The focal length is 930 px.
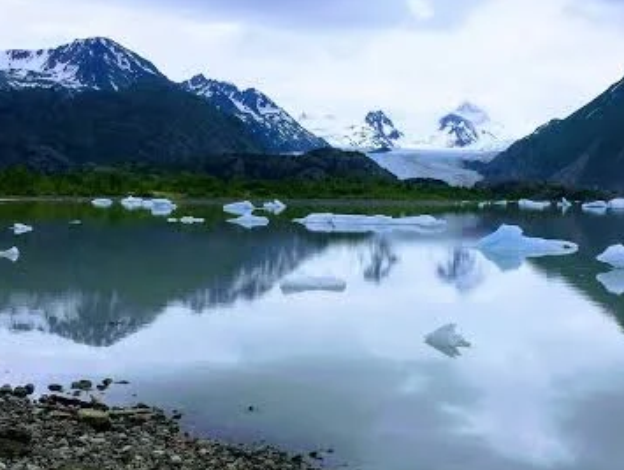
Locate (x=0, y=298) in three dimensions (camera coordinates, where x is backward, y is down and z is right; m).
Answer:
(-23.74, 1.60, -7.83)

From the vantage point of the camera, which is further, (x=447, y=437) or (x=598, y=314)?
(x=598, y=314)

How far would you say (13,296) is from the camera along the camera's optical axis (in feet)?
79.1

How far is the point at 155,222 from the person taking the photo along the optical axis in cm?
6164

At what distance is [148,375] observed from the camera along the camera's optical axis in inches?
592

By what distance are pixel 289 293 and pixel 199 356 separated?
32.6 ft

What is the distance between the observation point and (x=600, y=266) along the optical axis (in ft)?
121

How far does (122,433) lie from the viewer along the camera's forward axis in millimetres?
11080

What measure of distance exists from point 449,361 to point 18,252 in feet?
75.5

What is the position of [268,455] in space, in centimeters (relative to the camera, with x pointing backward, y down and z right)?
(-1072, 253, -50)

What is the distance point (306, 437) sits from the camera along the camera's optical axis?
38.3 feet

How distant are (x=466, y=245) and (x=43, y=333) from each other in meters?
31.1

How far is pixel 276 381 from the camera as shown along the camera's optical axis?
14.8 meters

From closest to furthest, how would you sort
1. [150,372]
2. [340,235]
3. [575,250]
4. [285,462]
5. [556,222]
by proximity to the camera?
[285,462]
[150,372]
[575,250]
[340,235]
[556,222]

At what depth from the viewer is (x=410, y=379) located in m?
15.2

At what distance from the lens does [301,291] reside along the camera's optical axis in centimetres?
2711

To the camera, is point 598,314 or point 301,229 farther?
point 301,229

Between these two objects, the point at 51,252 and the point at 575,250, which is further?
the point at 575,250

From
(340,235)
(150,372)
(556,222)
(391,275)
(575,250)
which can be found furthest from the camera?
(556,222)

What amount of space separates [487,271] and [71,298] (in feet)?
53.0

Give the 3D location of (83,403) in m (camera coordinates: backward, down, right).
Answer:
(-12.58, 2.26, -3.06)

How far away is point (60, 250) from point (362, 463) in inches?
1174

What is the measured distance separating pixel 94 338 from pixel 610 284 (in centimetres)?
1823
